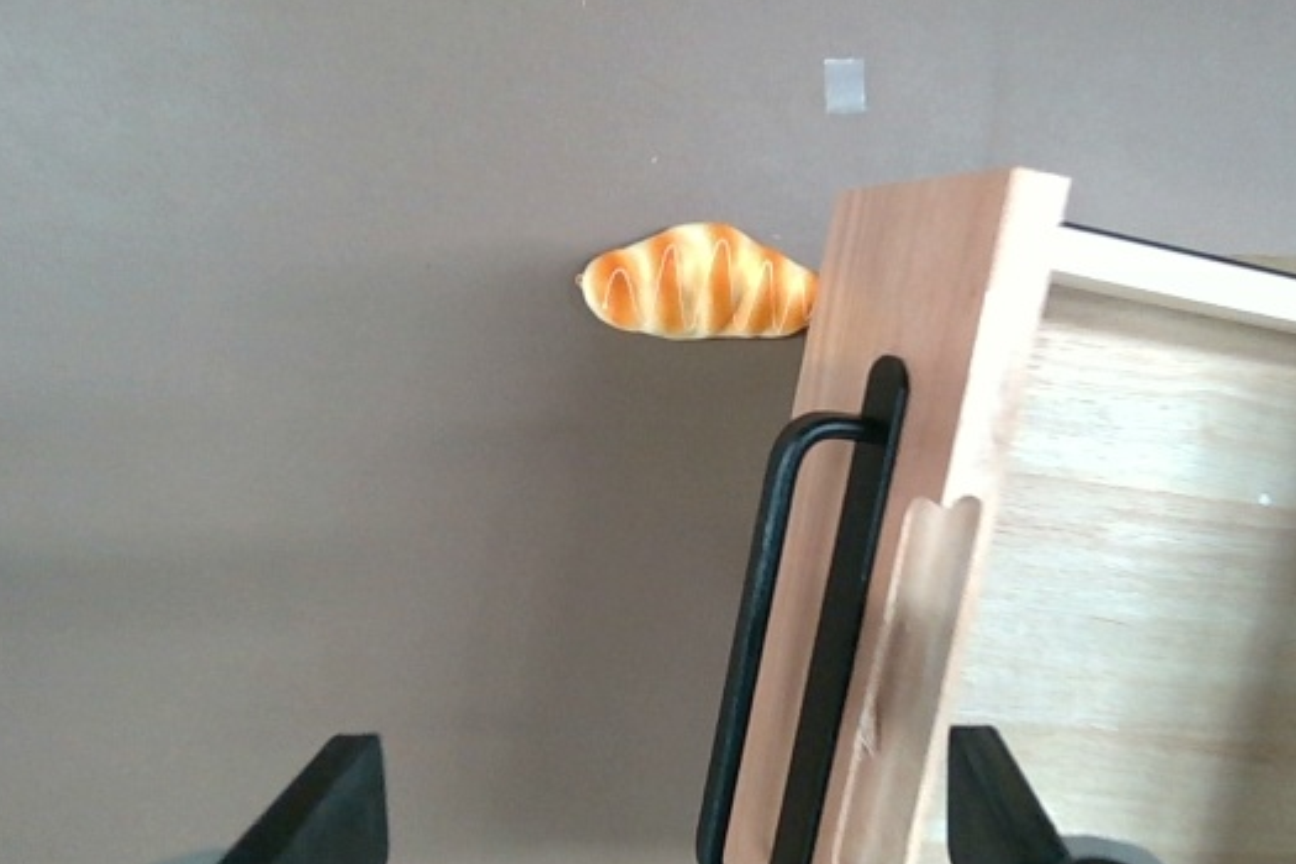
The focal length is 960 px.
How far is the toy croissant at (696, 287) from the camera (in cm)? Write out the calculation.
Actual size ≈ 6.1 cm
Endpoints: (696, 223), (696, 336)
Size in the image = 336 - 223 = 113 px
Distance from the camera = focal length × actual size / size in the image = 960 × 6.1 / 113 = 51.8 cm
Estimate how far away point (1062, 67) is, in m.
0.573
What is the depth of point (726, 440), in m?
0.564
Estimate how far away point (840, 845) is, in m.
0.291
